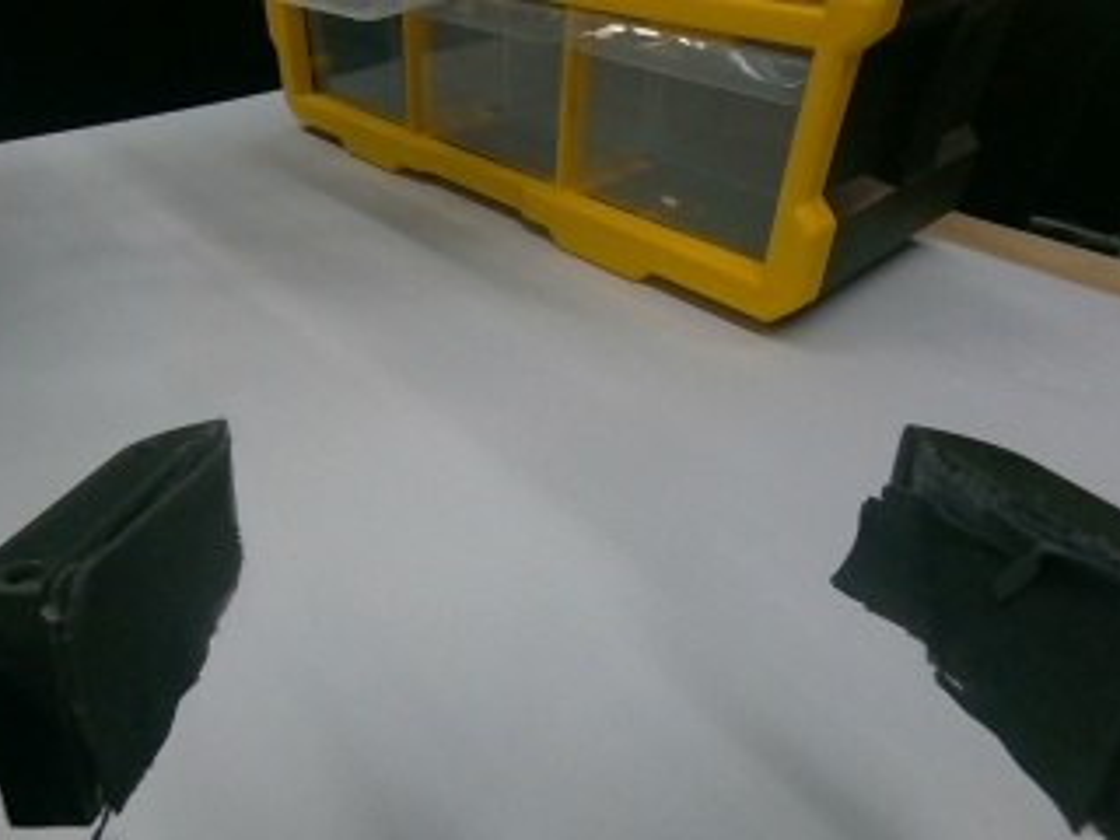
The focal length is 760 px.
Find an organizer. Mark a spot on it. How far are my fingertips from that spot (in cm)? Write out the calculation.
Where the fingertips would meet: pixel (538, 463), depth ~ 11.2 cm
Organizer: pixel (729, 145), depth ~ 29.9 cm
Ahead = object depth - fingertip depth = 29.9 - 11.2 = 18.7 cm
Right of the fingertips ~ 9.1 cm
Down from the fingertips ~ -11.4 cm
Distance = sqrt(ahead**2 + right**2 + down**2) = sqrt(18.7**2 + 9.1**2 + (-11.4)**2) = 23.7 cm
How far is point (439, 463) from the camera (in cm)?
25.4
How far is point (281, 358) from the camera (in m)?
0.308
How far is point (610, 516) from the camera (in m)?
0.234
